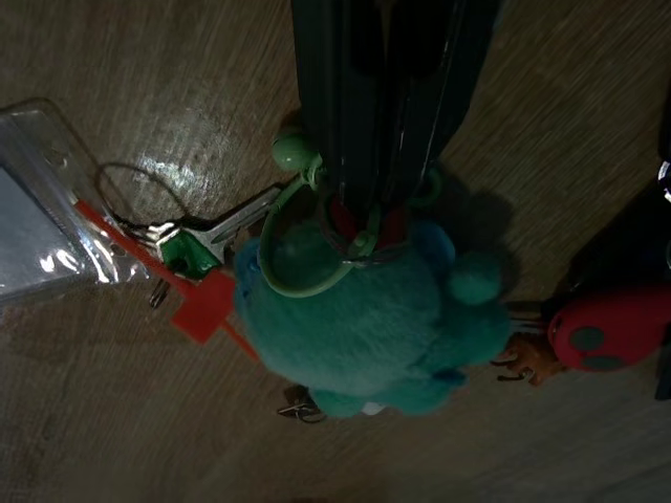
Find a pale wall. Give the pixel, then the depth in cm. I can't find the pale wall in this picture.
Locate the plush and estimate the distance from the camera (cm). x=367, y=326, 12.5 cm
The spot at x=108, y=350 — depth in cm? Around 22.2 cm
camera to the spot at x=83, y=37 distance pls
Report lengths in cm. Around 11.7 cm
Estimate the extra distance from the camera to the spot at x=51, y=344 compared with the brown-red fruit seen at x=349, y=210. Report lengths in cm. I don't see any brown-red fruit in this image.
